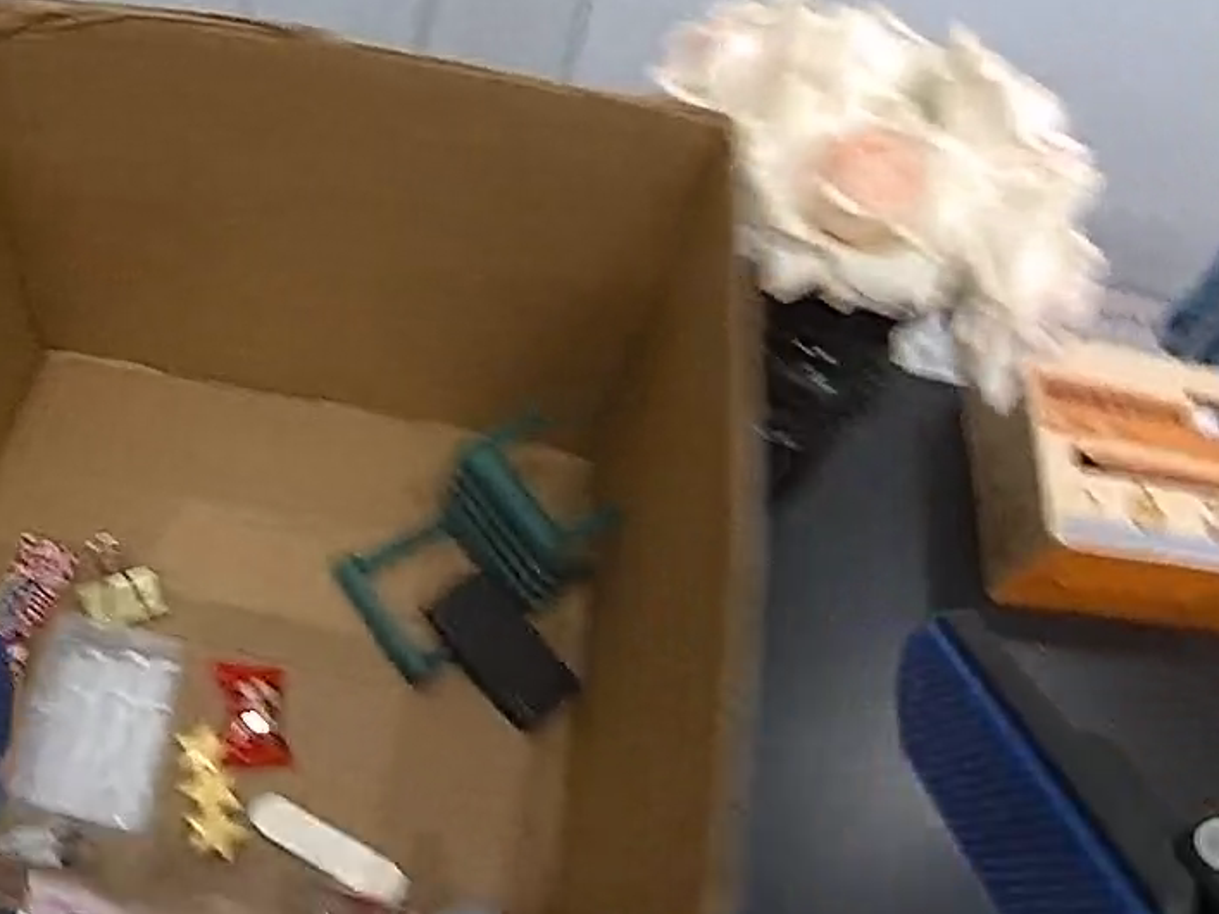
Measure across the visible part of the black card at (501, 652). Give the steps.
Physical size ≈ 6.7 cm
Endpoints: (450, 586), (552, 716)
Size in pixels = sqrt((552 - 450)^2 + (716 - 586)^2) = 165 px
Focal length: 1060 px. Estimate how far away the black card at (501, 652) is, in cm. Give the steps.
Distance from the camera = focal length * physical size / size in pixels = 1060 * 6.7 / 165 = 43.0 cm
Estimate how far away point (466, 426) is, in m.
0.49
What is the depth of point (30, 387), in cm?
47.6
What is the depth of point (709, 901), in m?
0.19
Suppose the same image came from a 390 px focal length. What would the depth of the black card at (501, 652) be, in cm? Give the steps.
Distance from the camera = focal length * physical size / size in pixels = 390 * 6.7 / 165 = 15.8 cm
